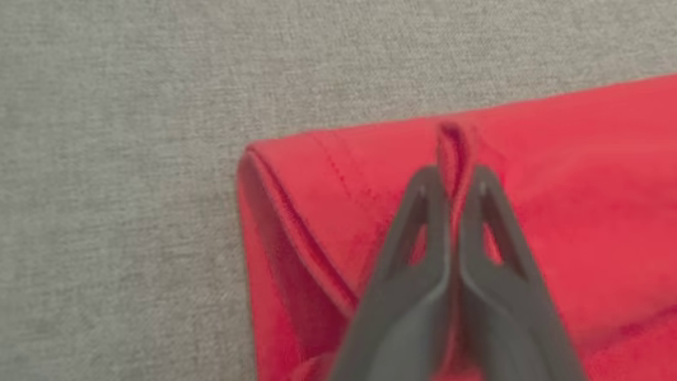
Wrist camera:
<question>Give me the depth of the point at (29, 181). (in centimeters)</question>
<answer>15.5 centimeters</answer>
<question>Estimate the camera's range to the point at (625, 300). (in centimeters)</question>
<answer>15.2 centimeters</answer>
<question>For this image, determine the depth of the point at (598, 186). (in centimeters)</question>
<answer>15.9 centimeters</answer>
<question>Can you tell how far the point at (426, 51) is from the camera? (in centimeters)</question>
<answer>18.5 centimeters</answer>
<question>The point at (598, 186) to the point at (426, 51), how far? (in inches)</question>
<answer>2.5 inches</answer>
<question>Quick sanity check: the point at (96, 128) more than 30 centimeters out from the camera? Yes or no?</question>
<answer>No</answer>
